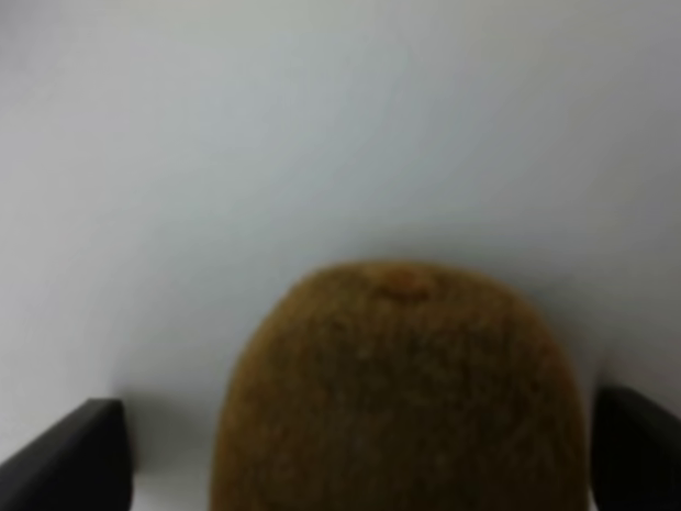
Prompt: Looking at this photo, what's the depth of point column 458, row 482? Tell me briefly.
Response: It's 9.2 cm away.

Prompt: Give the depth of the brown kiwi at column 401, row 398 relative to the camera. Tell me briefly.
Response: Looks like 9.4 cm.

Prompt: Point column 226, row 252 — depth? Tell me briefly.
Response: It's about 11.3 cm away.

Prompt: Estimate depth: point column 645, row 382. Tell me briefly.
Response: It's roughly 12.0 cm from the lens.

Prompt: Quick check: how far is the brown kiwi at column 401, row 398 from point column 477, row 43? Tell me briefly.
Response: About 5.6 cm apart.

